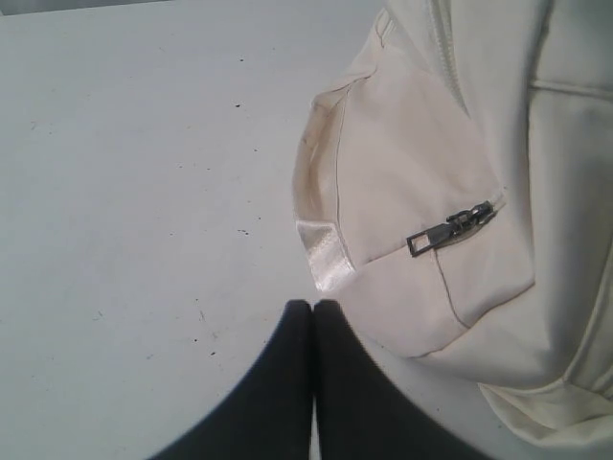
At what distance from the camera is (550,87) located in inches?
4.96

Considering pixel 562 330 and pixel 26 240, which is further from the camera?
pixel 26 240

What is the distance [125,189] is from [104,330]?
0.116 m

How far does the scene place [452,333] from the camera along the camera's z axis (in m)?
0.182

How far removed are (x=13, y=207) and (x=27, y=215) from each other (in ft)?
0.051

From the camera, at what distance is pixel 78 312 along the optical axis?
26.1cm

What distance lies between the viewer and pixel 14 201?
33.3cm

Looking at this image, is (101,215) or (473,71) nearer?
(473,71)

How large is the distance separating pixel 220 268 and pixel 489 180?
15.5cm

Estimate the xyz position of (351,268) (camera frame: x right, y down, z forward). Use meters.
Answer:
(0.023, 0.029, 0.229)

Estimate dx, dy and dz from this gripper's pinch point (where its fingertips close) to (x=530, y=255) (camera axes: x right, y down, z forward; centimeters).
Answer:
(7.2, -1.7, 3.5)

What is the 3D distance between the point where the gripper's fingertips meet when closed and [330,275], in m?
0.124

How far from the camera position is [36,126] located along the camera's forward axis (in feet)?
1.327

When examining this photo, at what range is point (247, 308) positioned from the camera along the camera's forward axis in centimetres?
25.4

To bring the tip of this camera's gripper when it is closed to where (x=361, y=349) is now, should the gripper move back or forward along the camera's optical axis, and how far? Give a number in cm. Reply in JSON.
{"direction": "back", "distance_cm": 2.8}

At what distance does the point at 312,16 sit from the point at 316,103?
238mm

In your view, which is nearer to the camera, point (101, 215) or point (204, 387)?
point (204, 387)

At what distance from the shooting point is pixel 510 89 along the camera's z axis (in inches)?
5.19

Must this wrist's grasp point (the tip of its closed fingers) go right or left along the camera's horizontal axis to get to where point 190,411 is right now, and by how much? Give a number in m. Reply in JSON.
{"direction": "left", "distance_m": 0.054}

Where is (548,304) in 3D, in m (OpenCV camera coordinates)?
(0.074, 0.029, 0.144)

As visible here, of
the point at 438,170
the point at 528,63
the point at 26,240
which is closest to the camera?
the point at 528,63

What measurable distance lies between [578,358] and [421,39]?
115 millimetres

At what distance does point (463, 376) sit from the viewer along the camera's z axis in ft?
0.625

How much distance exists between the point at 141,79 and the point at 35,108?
0.312 ft

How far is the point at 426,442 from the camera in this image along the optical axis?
0.062 metres

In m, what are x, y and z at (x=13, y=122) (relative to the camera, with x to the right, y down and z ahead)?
(-0.251, -0.074, 0.412)

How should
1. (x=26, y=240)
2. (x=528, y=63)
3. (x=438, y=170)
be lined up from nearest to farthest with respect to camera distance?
(x=528, y=63) < (x=438, y=170) < (x=26, y=240)
